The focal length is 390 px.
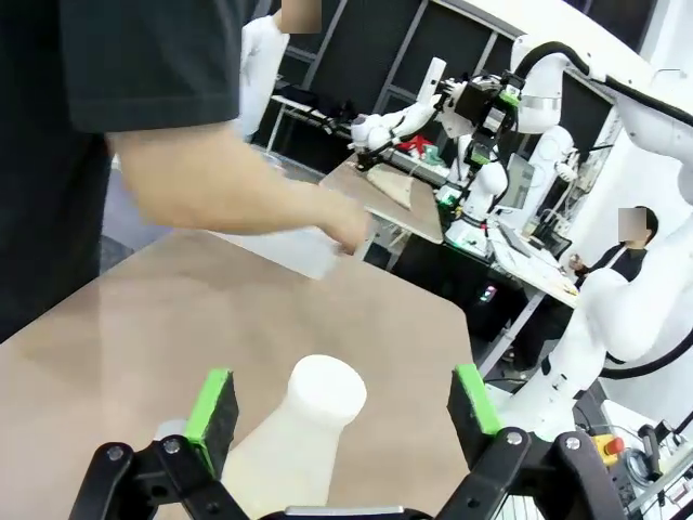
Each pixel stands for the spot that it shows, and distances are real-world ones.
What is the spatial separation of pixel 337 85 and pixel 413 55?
37.33 inches

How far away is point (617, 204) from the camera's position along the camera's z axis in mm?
3263

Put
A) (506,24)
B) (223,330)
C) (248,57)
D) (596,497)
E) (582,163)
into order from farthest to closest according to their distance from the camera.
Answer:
(582,163) → (506,24) → (248,57) → (223,330) → (596,497)

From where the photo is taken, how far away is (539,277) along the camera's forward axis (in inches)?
68.63

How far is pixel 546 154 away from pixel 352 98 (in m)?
2.26

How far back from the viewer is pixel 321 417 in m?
0.23

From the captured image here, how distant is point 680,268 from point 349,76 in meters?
4.34

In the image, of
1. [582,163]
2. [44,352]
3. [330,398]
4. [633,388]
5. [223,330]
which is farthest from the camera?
[582,163]

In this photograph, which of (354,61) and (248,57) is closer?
(248,57)

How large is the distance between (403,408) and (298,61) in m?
4.63

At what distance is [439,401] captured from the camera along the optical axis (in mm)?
547

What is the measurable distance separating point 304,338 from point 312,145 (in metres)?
4.31

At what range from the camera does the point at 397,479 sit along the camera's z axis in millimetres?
396

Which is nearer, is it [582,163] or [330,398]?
[330,398]

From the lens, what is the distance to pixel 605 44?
3.11m

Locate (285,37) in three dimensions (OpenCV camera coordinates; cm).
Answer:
(-36.2, -138.8, 207.5)

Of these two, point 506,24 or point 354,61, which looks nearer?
point 506,24

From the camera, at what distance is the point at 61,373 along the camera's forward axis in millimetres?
325

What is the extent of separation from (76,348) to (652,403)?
10.440 ft

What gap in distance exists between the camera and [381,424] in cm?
46.7

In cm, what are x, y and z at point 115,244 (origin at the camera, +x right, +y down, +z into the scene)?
(-86.4, -8.5, 130.0)

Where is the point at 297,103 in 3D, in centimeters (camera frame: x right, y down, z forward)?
(-50.3, -171.5, 385.5)

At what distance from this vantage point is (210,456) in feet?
0.33
